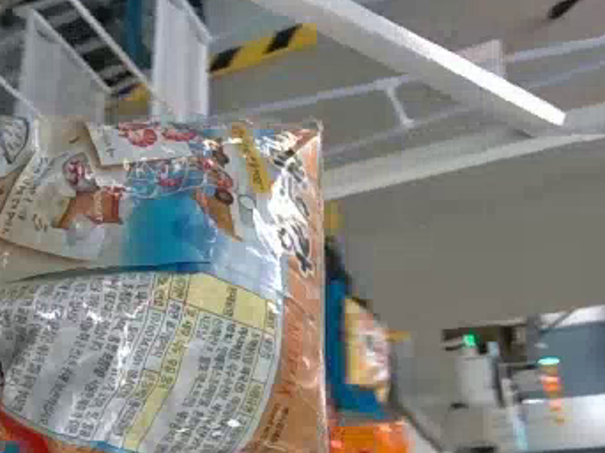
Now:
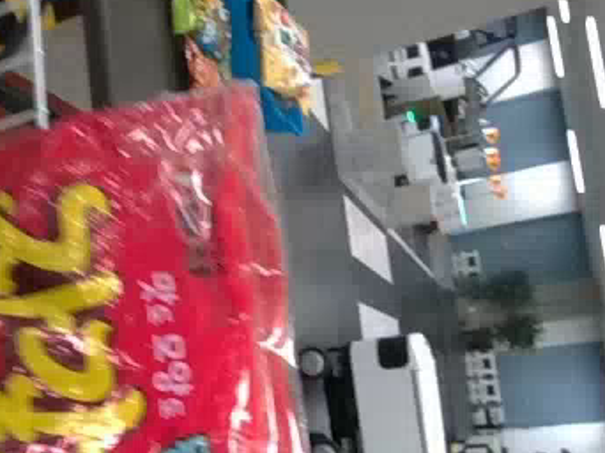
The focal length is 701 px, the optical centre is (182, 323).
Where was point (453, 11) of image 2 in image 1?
[519, 308]
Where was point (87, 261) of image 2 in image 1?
out of view
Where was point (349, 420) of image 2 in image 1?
out of view
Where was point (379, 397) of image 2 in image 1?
out of view
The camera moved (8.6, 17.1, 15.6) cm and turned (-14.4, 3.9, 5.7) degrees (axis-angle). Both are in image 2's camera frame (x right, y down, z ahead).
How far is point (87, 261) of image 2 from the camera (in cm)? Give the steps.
Same point in image 1: out of view, so can't triangulate
Depth by eye ≈ 20.9 cm
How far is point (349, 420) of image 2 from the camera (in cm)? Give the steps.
Same point in image 1: out of view, so can't triangulate
Depth by eye ≈ 382.3 cm
